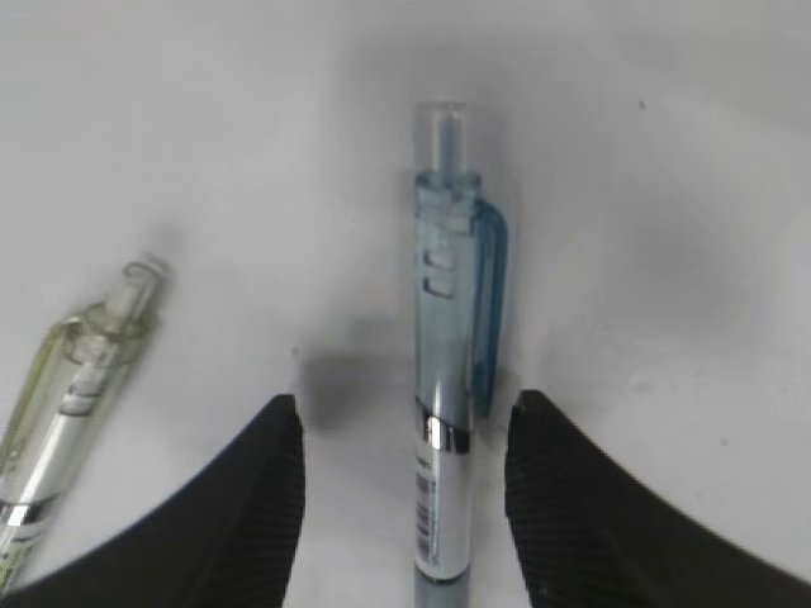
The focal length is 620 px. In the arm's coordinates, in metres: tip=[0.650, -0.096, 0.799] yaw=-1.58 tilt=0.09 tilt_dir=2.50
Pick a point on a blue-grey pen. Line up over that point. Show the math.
Blue-grey pen: at (460, 228)
Spot straight below the gripper: (402, 399)
Error right in the picture ≈ 0.010 m
Error up in the picture ≈ 0.039 m
Picture right, in the arm's axes = (cos(yaw), sin(yaw)) = (cos(-1.58), sin(-1.58)) = (-0.009, -1.000)
Picture up, in the arm's axes = (-sin(yaw), cos(yaw)) = (1.000, -0.009)
Move = error right × picture right + error up × picture up = 0.010 × (-0.009, -1.000) + 0.039 × (1.000, -0.009) = (0.039, -0.010) m
Target = tip + move = (0.650, -0.096) + (0.039, -0.010) = (0.689, -0.106) m
Length of the move = √(0.039² + (-0.010)²) = 0.040 m
Lined up before the move (within 0.02 m)? 0.040 ≥ 0.02, so no
